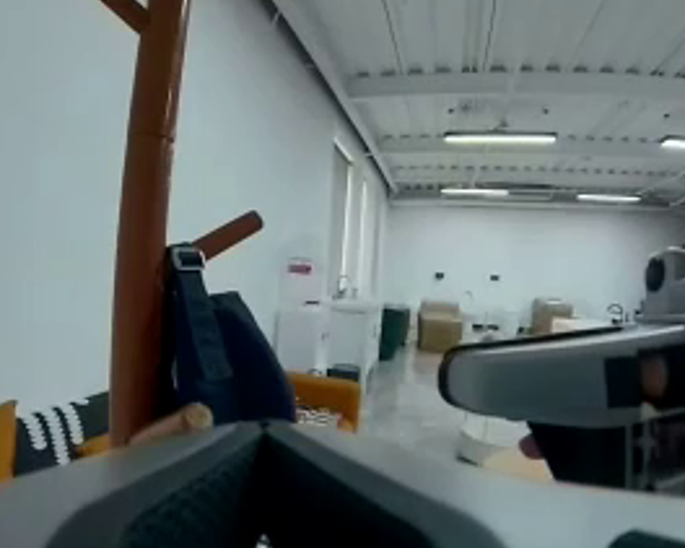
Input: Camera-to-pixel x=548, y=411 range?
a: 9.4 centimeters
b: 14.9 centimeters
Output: b
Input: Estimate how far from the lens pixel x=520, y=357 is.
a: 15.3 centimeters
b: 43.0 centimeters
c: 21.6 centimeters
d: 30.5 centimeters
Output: a
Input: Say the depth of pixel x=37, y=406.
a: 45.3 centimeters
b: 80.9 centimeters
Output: b
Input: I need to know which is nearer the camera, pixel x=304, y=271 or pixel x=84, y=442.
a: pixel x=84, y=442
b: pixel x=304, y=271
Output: a
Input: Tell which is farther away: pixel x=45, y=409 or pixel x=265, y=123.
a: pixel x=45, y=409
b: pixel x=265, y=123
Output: b
